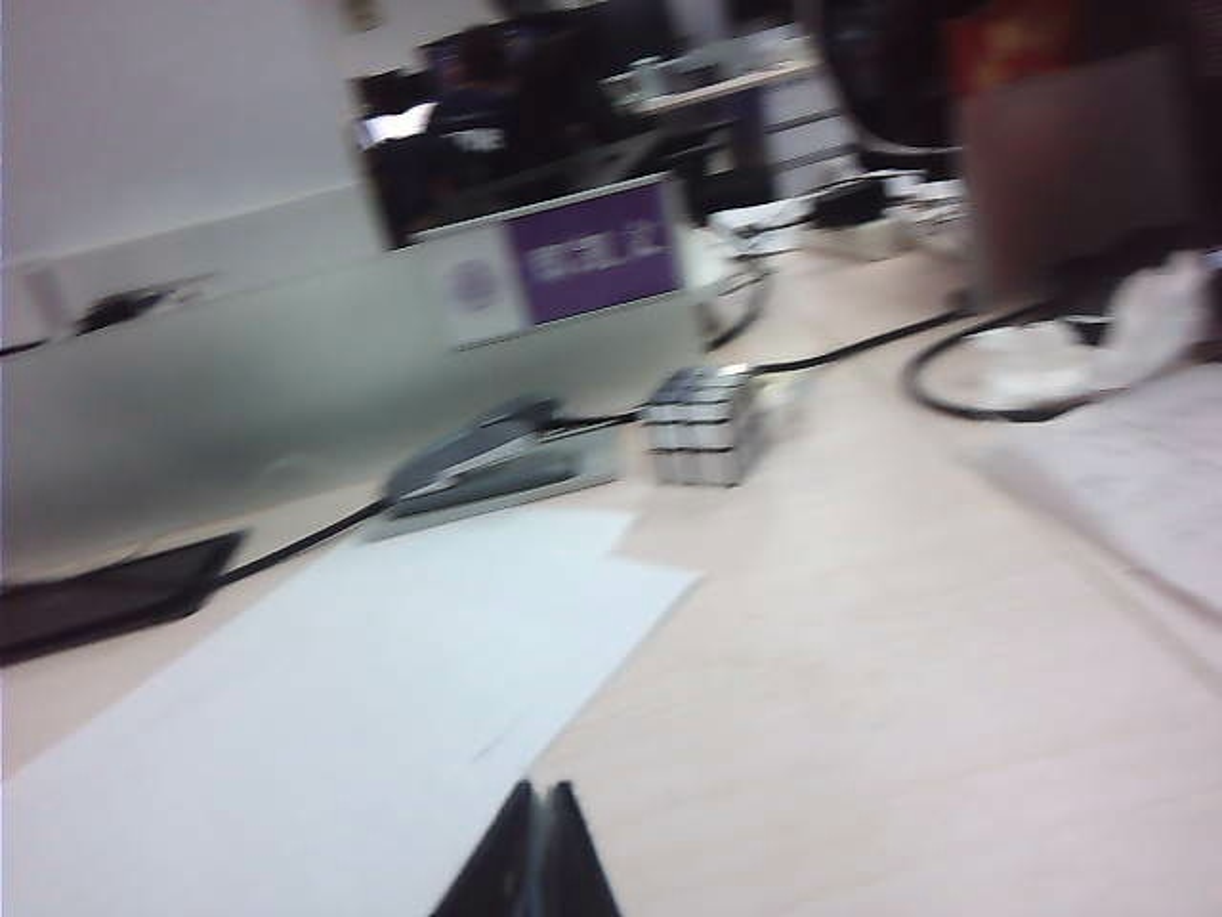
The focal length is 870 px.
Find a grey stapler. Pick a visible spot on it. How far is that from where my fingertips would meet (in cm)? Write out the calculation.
Where the fingertips would meet: pixel (540, 793), depth: about 9.6 cm
Grey stapler: pixel (506, 459), depth: about 60.1 cm
Forward = object depth - fingertip depth = 60.1 - 9.6 = 50.5 cm
Right of the fingertips: about -7.1 cm
Down from the fingertips: about -3.5 cm
Straight-line distance = sqrt(forward^2 + right^2 + down^2) = sqrt(50.5^2 + (-7.1)^2 + (-3.5)^2) = 51.1 cm
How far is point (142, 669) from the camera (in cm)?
51.3
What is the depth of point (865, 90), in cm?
78.2
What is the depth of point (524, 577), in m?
0.498
